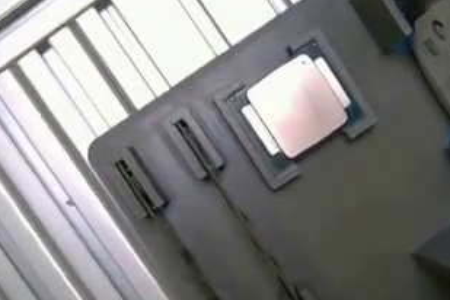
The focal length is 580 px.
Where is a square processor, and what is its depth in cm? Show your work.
Location: (299, 105)
Edges: (258, 132), (335, 80)
Size in pixels = √((335 − 258)² + (132 − 80)²) = 93 px
True size ≈ 4.7 cm
Depth = focal length × true size ÷ size in pixels = 580 × 4.7 ÷ 93 = 29.3 cm
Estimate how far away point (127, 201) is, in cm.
31.3
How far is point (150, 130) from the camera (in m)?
0.308
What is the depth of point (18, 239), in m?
0.323
